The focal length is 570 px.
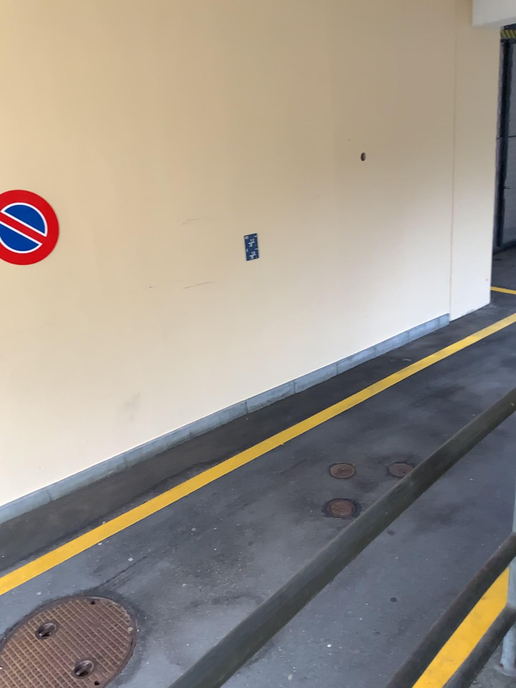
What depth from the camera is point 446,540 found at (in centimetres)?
347

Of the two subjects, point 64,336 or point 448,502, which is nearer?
point 448,502

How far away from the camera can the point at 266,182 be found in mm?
4980

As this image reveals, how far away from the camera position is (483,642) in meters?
1.58

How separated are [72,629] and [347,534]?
2.87 m

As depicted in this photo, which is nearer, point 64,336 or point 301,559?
point 301,559

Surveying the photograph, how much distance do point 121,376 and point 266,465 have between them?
4.48 feet

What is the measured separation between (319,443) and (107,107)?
309 centimetres

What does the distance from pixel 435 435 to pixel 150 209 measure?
113 inches

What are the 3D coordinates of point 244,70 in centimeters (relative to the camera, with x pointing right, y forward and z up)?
(-10, 466, 218)

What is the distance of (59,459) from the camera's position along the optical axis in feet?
14.3

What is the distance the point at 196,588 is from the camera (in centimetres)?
333

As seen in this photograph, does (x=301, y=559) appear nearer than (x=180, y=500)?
Yes

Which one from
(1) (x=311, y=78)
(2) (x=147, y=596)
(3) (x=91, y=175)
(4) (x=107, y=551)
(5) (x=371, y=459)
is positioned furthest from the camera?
(1) (x=311, y=78)

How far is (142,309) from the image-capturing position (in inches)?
179

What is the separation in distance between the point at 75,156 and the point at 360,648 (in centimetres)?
350

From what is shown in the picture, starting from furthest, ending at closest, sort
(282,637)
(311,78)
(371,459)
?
(311,78)
(371,459)
(282,637)

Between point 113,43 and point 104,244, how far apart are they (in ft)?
4.55

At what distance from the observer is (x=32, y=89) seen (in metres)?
3.69

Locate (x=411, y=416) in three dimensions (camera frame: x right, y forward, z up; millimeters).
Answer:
(1351, 4977, -701)

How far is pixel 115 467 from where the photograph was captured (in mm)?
4652

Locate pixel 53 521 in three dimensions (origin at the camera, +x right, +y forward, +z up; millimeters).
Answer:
(-1459, 4086, -1329)

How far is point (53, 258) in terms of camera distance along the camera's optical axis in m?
4.01
